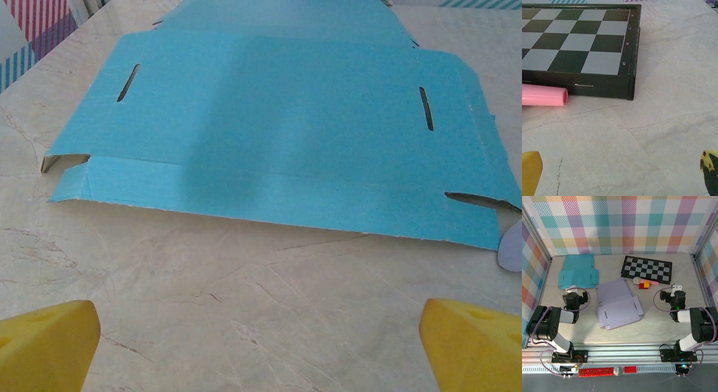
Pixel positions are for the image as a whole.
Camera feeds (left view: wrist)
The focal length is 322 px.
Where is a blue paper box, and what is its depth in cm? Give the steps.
Position in the image: (277, 122)
Opposite edges: (91, 87), (498, 132)
Size in pixels = √((498 − 91)² + (132 − 87)²) = 409 px
Real size ≈ 27.0 cm
Depth = focal length × real size ÷ size in pixels = 322 × 27.0 ÷ 409 = 21.3 cm
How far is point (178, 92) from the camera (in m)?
0.210
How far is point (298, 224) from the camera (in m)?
0.164
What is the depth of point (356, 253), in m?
0.166
